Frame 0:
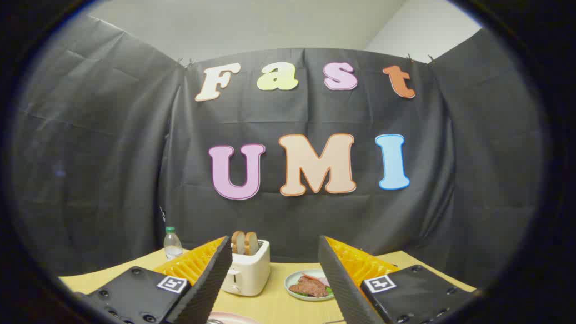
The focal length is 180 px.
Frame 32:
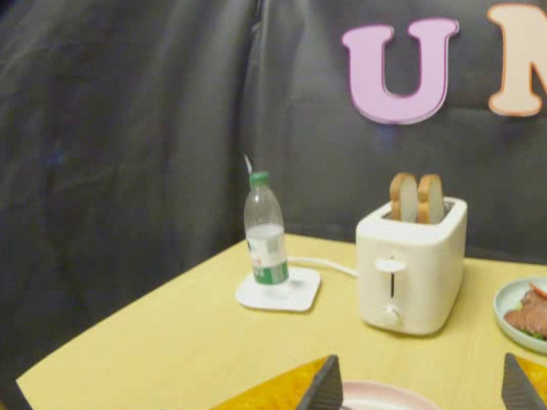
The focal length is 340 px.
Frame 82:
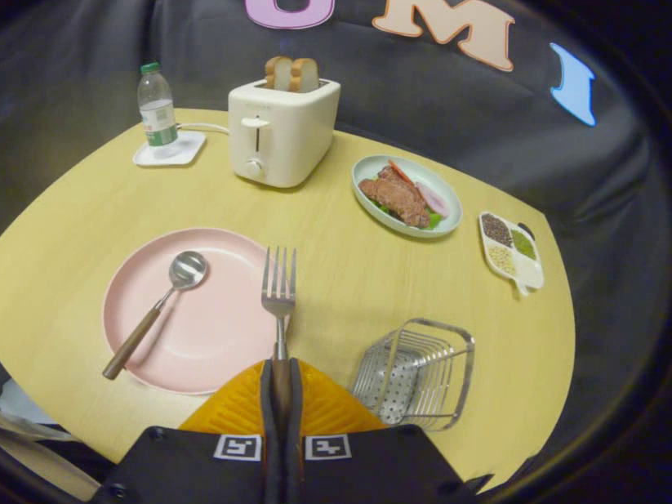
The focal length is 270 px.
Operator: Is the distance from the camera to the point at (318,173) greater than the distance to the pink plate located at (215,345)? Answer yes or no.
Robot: Yes
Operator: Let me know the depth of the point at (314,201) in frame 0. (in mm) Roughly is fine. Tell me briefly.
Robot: 769mm, roughly.
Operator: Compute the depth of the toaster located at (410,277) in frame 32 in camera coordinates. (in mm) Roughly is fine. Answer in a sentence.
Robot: It's about 384mm away.
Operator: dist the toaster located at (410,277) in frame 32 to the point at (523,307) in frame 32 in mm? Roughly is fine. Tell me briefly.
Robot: 182mm
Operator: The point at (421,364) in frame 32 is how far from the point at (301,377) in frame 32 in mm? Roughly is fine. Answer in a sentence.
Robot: They're about 313mm apart.
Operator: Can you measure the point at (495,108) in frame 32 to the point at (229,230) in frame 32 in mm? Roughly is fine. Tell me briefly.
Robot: Looks like 820mm.
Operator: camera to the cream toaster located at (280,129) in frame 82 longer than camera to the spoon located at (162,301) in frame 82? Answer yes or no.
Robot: Yes
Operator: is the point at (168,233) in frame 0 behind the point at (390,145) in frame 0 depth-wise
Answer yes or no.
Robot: No
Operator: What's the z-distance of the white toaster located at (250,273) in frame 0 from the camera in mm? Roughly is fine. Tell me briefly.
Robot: Roughly 390mm.
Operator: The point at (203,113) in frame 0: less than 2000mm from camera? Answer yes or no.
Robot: Yes
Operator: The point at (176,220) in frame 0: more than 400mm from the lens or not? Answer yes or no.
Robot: Yes
